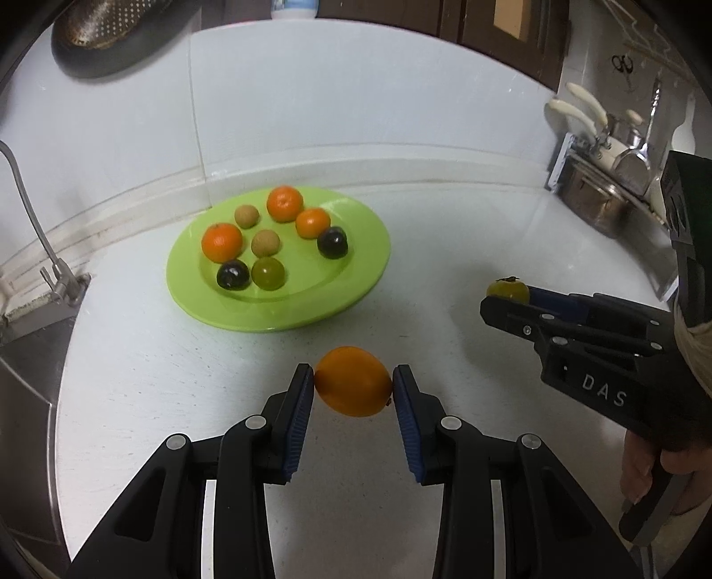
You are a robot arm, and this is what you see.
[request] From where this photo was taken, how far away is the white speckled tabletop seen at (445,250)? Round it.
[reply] 29 centimetres
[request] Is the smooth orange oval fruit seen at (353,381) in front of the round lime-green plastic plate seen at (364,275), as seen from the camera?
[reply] yep
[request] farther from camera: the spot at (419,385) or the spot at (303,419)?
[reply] the spot at (419,385)
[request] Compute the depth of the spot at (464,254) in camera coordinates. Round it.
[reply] 29 centimetres
